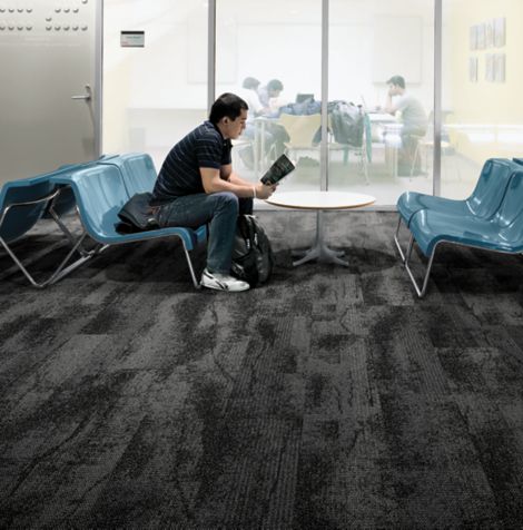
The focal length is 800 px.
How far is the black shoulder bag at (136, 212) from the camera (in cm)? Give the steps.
Opposite edges: (116, 226), (158, 226)
Physical size ≈ 26.1 cm
Apparent size = 158 - 116 = 42 px
Distance from the camera = focal length × physical size / apparent size = 800 × 26.1 / 42 = 497.1 cm
